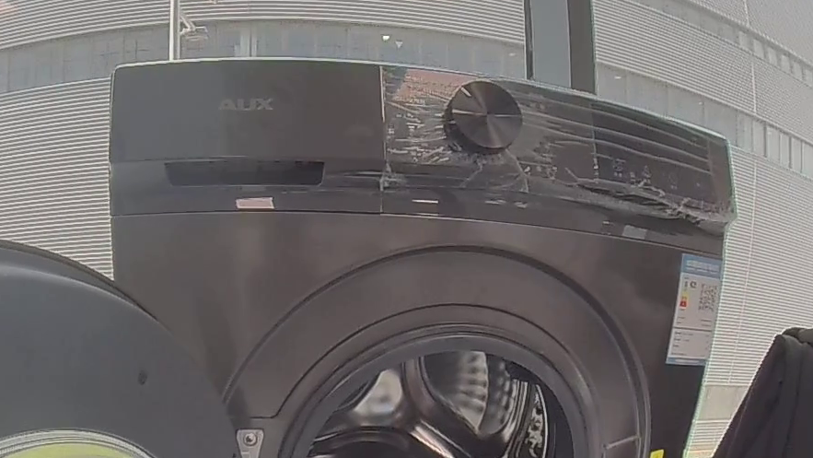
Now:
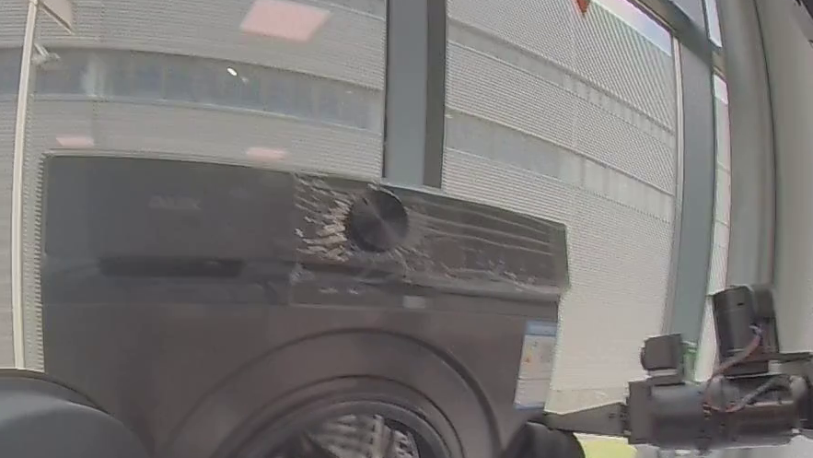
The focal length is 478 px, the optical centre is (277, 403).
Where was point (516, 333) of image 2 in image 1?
[669, 267]
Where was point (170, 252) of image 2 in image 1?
[241, 154]
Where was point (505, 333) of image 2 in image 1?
[655, 265]
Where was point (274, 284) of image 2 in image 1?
[362, 190]
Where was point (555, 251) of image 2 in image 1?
[715, 169]
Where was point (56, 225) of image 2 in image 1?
[125, 134]
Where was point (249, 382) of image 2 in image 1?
[336, 303]
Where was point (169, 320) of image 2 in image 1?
[244, 229]
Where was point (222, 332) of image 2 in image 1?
[302, 243]
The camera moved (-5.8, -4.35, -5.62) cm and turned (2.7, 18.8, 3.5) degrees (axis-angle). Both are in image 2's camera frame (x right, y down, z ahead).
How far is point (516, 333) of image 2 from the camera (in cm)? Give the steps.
Match in image 1: (669, 267)
Lens distortion: too large to triangulate
Estimated depth ~ 52.3 cm
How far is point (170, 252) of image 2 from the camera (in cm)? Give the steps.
Match in image 1: (241, 154)
Lens distortion: too large to triangulate
Estimated depth ~ 36.4 cm
